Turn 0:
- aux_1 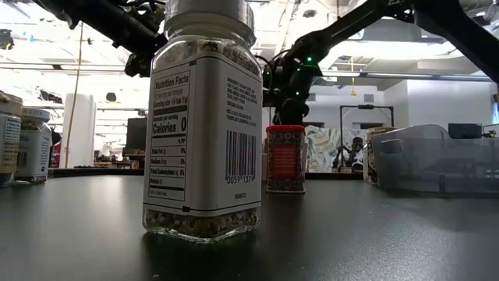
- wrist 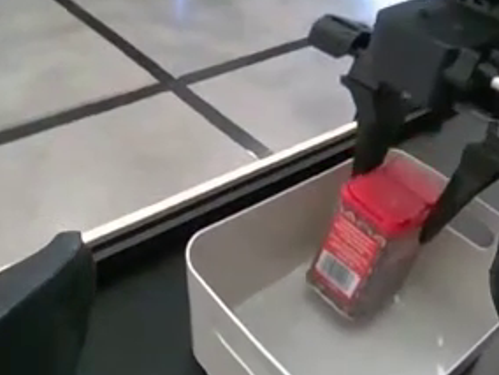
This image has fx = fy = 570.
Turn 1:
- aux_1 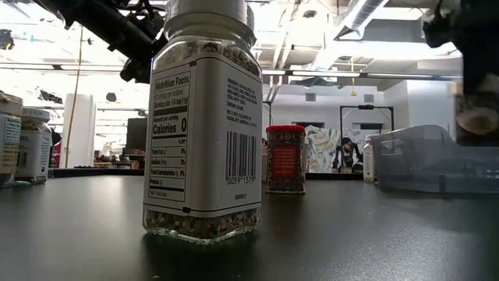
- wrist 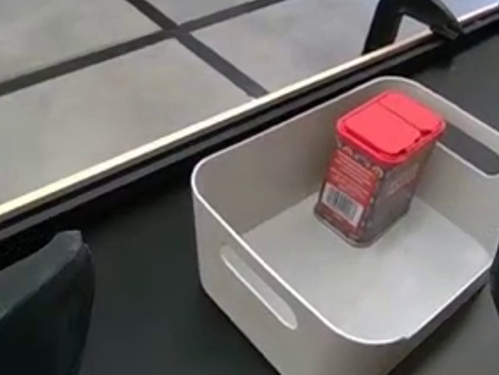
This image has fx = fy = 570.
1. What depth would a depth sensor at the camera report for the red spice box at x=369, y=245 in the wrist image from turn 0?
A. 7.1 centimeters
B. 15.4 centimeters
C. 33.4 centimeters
C. 33.4 centimeters
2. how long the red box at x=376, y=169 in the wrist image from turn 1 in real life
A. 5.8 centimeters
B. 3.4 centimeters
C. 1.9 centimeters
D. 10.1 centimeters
D. 10.1 centimeters
